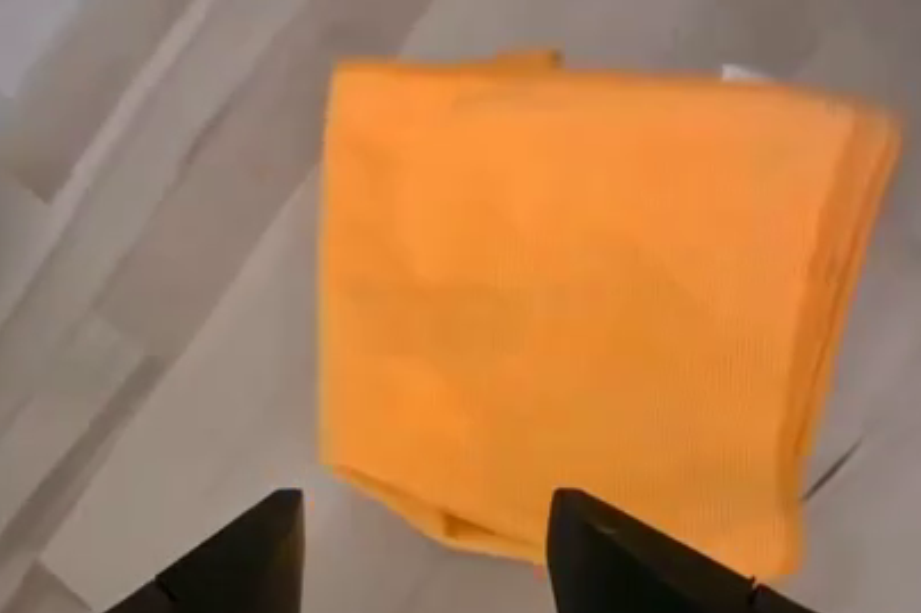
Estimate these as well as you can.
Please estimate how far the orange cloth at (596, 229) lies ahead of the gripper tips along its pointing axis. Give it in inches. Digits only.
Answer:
7.2
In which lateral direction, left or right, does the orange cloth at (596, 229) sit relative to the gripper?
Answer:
right
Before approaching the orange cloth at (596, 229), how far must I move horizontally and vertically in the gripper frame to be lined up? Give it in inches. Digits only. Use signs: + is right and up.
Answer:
[3.0, 1.0]
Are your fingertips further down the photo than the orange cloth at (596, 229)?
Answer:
yes
